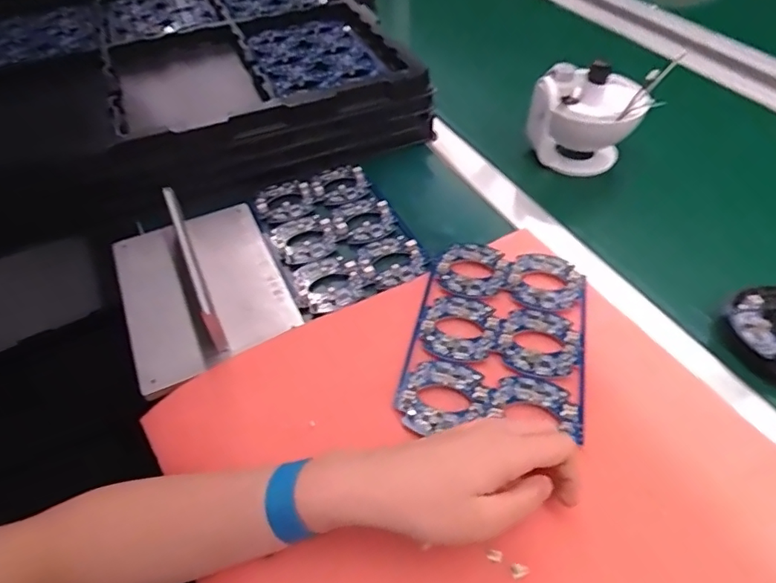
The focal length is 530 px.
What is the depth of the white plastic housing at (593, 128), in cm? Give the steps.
Edges: (608, 64), (543, 166)
Physical size ≈ 13.7 cm
Apparent size = √((608 - 543)² + (166 - 64)²) = 121 px
Depth = focal length × physical size / apparent size = 530 × 13.7 / 121 = 60.0 cm
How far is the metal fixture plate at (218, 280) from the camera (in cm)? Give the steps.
Edges: (163, 189), (244, 351)
Physical size ≈ 16.5 cm
Apparent size = √((244 - 163)² + (351 - 189)²) = 181 px
Depth = focal length × physical size / apparent size = 530 × 16.5 / 181 = 48.3 cm
